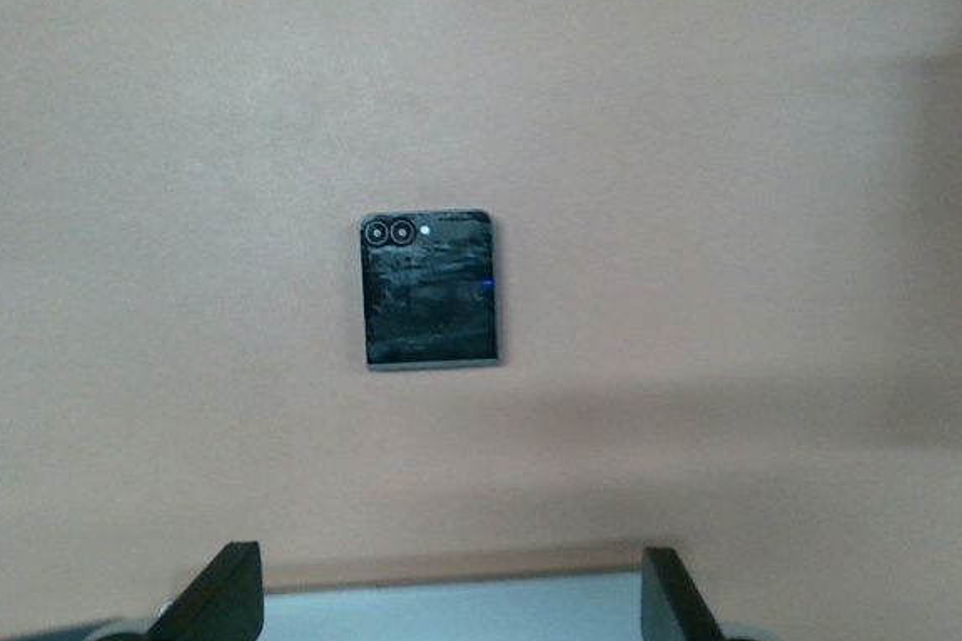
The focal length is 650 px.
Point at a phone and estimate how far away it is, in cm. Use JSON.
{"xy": [426, 259], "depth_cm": 35.1}
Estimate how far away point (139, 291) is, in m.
0.355
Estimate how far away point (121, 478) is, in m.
0.365
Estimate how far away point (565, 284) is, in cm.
35.9
